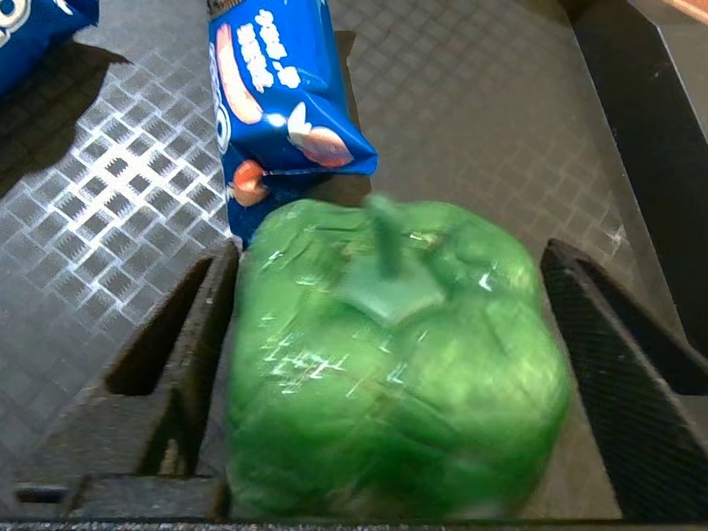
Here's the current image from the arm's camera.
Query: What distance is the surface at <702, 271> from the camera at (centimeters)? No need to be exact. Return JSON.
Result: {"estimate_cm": 18}
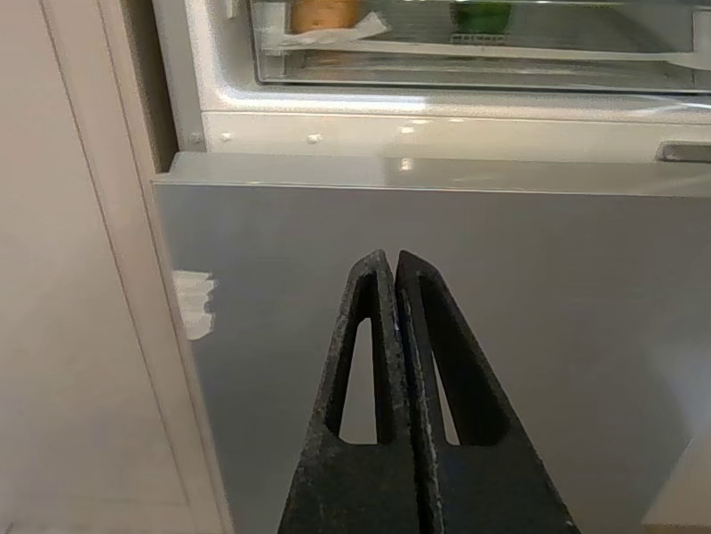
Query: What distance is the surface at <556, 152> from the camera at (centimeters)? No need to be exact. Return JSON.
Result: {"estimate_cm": 55}
